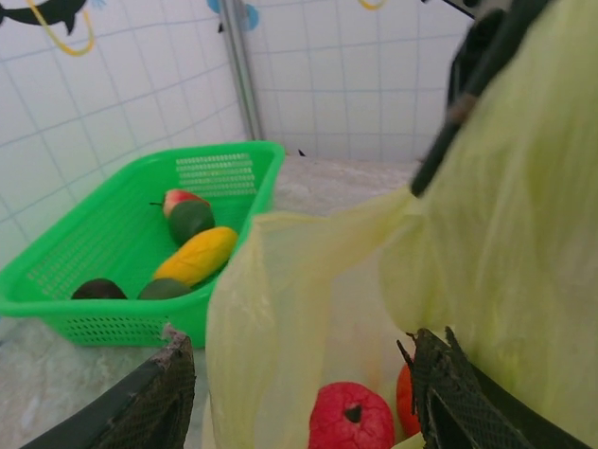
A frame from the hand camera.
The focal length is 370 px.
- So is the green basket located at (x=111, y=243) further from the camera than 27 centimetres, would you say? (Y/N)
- Y
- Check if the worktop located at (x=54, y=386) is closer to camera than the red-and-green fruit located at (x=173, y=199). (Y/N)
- Y
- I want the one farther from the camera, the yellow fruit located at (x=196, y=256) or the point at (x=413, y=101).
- the point at (x=413, y=101)
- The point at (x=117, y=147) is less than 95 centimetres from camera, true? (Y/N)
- Y
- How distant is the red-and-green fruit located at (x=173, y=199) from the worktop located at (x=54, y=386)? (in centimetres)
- about 29.2 centimetres
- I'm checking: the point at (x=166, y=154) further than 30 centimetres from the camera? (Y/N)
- Y
